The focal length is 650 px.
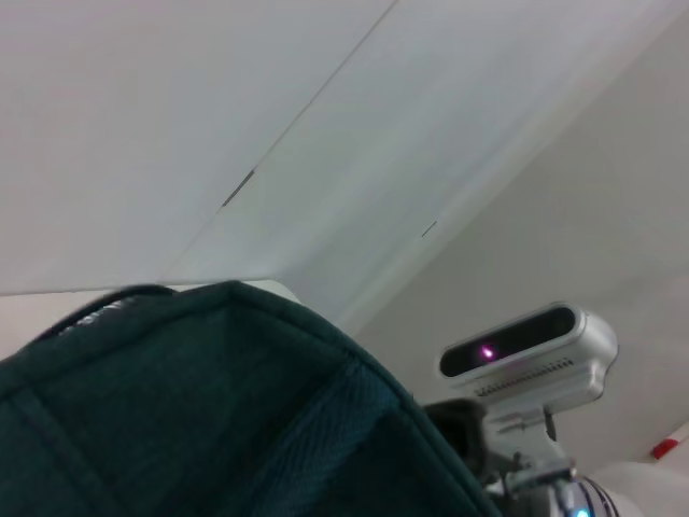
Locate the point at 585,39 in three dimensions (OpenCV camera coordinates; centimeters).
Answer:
(38.8, -35.0, 104.1)

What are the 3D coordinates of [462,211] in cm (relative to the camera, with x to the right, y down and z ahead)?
(27.7, -11.1, 145.9)

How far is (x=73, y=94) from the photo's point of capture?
36.0cm

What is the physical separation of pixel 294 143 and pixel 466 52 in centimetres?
25.2

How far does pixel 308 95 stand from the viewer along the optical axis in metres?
0.544

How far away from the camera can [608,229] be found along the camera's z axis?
61.34 inches

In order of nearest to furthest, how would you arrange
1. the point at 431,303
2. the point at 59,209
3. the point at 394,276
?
the point at 59,209 < the point at 394,276 < the point at 431,303

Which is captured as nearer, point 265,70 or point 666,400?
point 265,70

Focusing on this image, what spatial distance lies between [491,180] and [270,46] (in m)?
1.034

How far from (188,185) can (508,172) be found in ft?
3.662

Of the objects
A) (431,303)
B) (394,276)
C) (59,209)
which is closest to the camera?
(59,209)

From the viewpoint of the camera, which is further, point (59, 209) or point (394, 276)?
point (394, 276)

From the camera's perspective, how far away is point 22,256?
44.2 cm

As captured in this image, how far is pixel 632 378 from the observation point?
1556mm

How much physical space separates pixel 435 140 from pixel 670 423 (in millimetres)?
1058

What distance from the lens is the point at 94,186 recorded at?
437mm

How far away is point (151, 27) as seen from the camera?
1.188 feet

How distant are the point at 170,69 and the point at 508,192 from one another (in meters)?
1.331

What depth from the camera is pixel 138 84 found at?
15.36 inches

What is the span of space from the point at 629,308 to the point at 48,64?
148.8cm

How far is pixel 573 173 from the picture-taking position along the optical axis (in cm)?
157.8

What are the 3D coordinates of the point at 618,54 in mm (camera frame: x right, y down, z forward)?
(561, -415, 1326)

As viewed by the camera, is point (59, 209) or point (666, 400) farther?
point (666, 400)
